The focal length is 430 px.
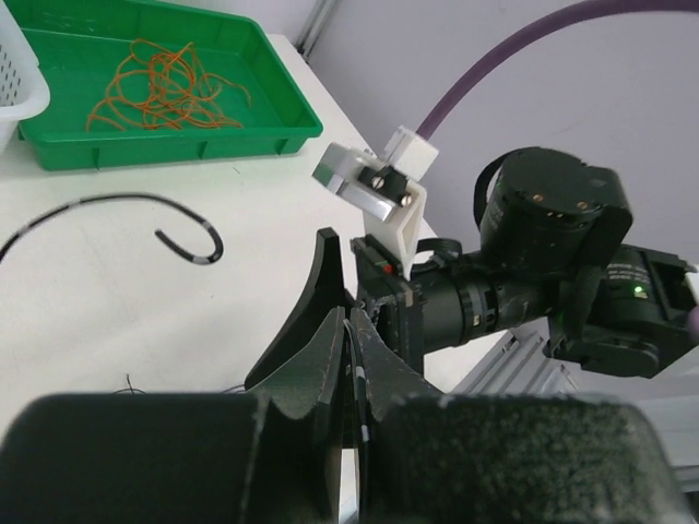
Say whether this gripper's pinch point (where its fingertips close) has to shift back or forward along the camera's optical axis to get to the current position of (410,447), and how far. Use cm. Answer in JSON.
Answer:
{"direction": "back", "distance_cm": 11.4}

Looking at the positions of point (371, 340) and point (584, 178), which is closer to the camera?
point (371, 340)

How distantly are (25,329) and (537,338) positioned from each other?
0.737 metres

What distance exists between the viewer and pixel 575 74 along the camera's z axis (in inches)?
23.77

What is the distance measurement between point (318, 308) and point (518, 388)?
50.0cm

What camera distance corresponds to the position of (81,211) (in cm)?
44.6

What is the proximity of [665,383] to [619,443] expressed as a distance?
2.578ft

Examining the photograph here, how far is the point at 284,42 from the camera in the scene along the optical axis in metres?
0.825

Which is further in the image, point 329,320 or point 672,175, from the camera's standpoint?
point 672,175

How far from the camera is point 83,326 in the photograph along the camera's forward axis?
39.1 centimetres

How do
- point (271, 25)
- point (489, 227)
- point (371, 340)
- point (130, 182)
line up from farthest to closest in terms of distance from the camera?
point (271, 25) > point (130, 182) > point (489, 227) > point (371, 340)

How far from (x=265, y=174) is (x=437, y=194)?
1.117 feet

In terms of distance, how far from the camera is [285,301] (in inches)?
20.59

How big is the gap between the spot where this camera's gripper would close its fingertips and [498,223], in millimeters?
132

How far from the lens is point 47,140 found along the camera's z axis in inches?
15.85

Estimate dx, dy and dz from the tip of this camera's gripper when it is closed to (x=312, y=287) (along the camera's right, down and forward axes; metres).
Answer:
(-0.024, -0.005, 0.137)

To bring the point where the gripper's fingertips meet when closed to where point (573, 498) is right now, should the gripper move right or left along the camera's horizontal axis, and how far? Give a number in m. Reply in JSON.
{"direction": "right", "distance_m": 0.017}

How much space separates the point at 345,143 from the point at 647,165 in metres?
0.461

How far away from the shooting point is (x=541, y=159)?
24.0 cm

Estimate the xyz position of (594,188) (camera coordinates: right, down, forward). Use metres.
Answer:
(0.128, -0.043, 0.225)

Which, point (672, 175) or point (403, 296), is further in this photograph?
point (672, 175)

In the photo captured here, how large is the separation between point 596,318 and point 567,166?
97mm

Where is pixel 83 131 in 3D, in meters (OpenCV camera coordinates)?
(-0.311, -0.159, 0.491)

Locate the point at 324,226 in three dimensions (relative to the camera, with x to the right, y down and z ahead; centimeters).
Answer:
(-4.0, -6.1, 62.4)

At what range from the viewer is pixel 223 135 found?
1.731ft

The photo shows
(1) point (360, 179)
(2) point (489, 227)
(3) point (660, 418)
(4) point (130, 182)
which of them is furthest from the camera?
(3) point (660, 418)

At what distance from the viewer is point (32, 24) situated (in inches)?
20.60
